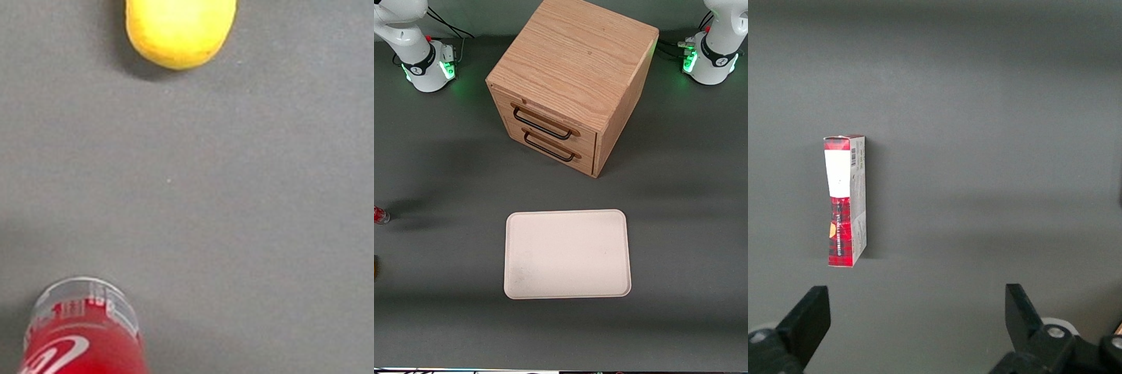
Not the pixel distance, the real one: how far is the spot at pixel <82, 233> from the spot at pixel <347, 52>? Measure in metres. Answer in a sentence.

The distance is about 0.147 metres.

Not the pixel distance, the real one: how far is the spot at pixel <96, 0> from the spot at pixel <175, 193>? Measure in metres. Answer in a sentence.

The distance is about 0.094 metres.

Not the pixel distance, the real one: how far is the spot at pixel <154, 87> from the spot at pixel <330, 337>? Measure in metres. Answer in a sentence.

The distance is about 0.150 metres.

